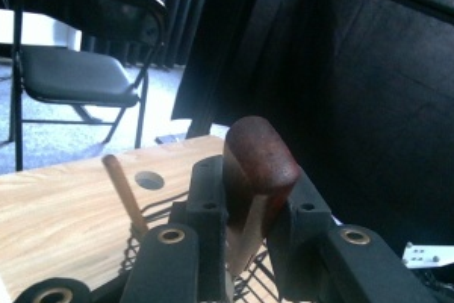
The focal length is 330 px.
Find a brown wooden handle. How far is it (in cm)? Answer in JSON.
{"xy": [261, 170], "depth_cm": 7.7}
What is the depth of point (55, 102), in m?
1.044
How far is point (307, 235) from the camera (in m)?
0.077
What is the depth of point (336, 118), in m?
1.378
